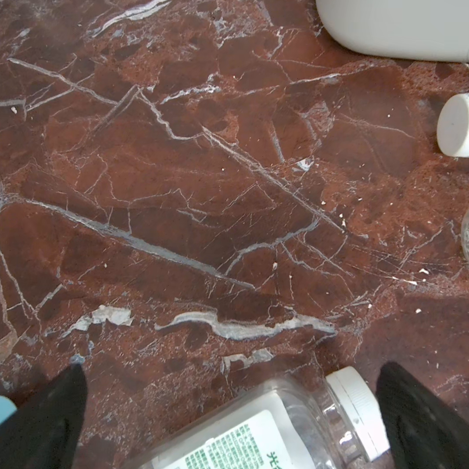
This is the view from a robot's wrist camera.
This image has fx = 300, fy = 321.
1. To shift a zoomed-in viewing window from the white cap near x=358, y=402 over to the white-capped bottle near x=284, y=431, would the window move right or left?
Left.
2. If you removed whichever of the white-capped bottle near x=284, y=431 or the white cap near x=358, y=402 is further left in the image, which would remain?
The white cap.
